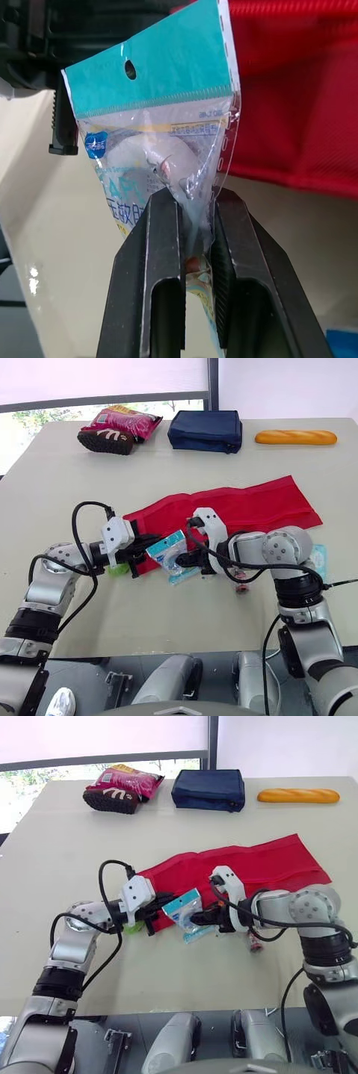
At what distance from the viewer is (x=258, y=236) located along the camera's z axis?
6.9cm

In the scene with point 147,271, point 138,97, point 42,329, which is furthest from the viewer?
point 42,329

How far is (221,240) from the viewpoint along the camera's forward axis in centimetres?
6.7

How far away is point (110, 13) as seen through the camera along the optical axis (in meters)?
0.106

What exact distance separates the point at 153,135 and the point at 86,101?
0.031 meters

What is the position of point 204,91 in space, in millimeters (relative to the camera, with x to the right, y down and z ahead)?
(6, -22, 73)

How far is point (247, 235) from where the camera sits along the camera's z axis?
0.224 ft

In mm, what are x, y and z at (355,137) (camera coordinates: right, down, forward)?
(57, -13, 97)

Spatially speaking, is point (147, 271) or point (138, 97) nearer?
point (147, 271)

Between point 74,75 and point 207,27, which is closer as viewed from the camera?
point 207,27

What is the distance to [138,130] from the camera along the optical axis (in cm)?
9.3

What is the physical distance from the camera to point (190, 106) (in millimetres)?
77

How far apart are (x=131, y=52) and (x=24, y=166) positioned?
0.221 metres

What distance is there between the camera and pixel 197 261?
74mm

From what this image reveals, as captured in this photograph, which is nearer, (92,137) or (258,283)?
(258,283)

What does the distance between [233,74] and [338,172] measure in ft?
0.186

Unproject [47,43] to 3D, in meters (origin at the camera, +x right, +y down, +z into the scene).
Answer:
(-0.052, -0.054, 0.113)

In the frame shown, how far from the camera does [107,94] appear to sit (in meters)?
0.096

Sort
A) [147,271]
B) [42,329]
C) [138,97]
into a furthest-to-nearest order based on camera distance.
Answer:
1. [42,329]
2. [138,97]
3. [147,271]

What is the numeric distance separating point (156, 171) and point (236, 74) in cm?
3.7

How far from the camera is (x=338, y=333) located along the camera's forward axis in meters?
0.099

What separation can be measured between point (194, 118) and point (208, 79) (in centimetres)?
1.1

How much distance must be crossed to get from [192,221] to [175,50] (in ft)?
0.143
